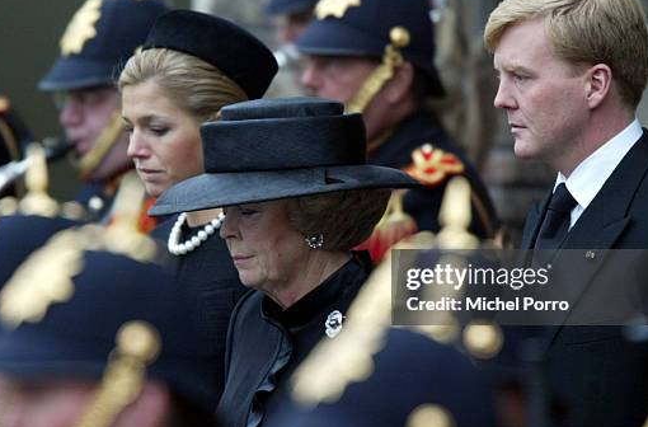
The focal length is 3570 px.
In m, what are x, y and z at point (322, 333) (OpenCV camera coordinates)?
(0.00, 0.25, 7.38)

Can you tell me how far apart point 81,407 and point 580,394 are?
1.86m

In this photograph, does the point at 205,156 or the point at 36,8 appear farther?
the point at 36,8

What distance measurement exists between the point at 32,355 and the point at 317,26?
19.4 ft

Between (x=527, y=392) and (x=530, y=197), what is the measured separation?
9.68m

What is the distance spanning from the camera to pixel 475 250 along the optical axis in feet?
23.4

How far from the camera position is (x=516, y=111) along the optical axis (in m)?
7.68

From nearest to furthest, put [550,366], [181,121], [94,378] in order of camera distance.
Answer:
1. [94,378]
2. [550,366]
3. [181,121]

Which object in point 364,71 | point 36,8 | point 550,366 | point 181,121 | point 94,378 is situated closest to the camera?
point 94,378

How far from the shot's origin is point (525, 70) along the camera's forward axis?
25.0 ft

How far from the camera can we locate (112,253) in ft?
18.4

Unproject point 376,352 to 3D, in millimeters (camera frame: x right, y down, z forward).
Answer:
(72, 189, 4864)

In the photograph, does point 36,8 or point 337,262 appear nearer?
point 337,262

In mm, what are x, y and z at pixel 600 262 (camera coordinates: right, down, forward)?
(554, 98, 7165)

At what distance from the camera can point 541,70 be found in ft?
24.9

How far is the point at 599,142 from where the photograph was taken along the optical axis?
7.52m

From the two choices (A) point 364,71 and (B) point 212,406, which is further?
(A) point 364,71

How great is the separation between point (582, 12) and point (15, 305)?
2272 millimetres

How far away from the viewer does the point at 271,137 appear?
748 centimetres

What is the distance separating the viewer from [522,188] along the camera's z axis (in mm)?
14813

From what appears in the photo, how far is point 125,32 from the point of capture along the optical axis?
12.3 meters

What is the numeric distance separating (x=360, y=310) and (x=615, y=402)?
125cm

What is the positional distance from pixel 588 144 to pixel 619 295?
0.59 m
